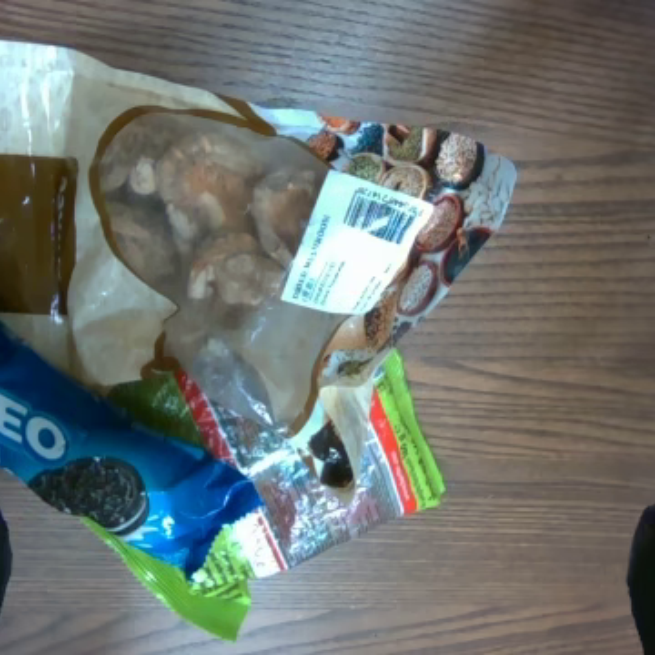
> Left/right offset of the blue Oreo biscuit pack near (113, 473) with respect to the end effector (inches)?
3.0 inches to the left
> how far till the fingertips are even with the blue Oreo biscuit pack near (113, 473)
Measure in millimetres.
roughly 110 millimetres
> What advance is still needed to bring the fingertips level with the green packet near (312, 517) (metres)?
roughly 0.150 metres
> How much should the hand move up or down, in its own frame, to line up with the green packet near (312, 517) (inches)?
5.5 inches down
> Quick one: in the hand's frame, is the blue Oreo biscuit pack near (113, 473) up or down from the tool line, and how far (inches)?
3.1 inches down
